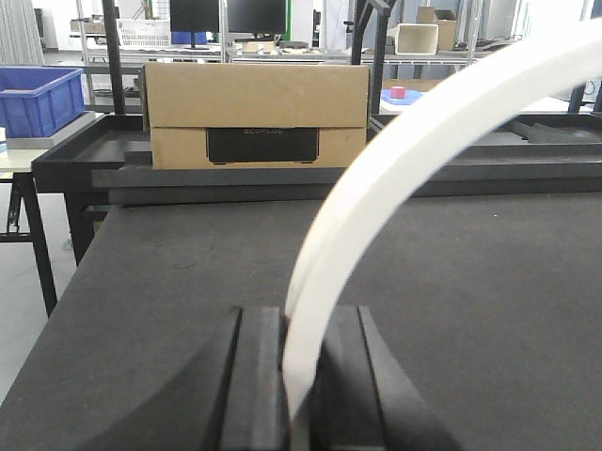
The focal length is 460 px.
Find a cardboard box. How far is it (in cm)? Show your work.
Pixel: (227, 116)
Endpoints: (148, 116), (366, 116)
Size in the image = 366 − 148 = 218 px
Physical size ≈ 44.2 cm
Depth = focal length × physical size ÷ size in the image = 460 × 44.2 ÷ 218 = 93.3 cm
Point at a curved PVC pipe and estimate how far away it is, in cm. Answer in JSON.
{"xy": [485, 94], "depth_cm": 7.4}
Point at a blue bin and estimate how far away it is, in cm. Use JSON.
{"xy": [40, 98], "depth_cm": 136.6}
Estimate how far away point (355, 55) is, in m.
1.79
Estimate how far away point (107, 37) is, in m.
1.66
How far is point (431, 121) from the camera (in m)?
0.08
